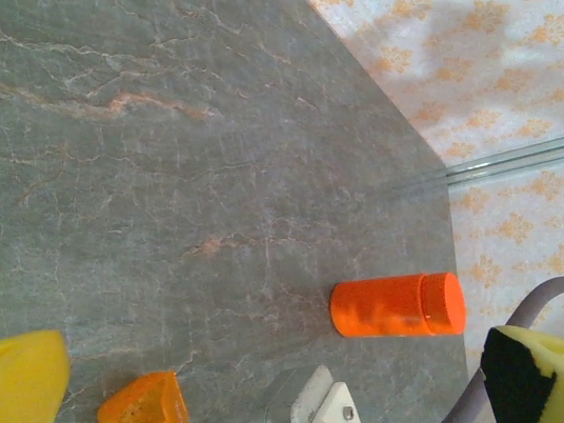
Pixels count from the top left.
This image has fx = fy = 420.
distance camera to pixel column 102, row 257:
9.1 in
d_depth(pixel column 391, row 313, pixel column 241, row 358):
2.5 in
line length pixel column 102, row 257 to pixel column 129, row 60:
5.2 in
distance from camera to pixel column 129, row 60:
10.6 in
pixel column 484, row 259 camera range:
30.3 in
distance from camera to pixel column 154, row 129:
10.8 in
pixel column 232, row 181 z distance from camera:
12.8 in
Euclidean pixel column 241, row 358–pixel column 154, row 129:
6.7 in
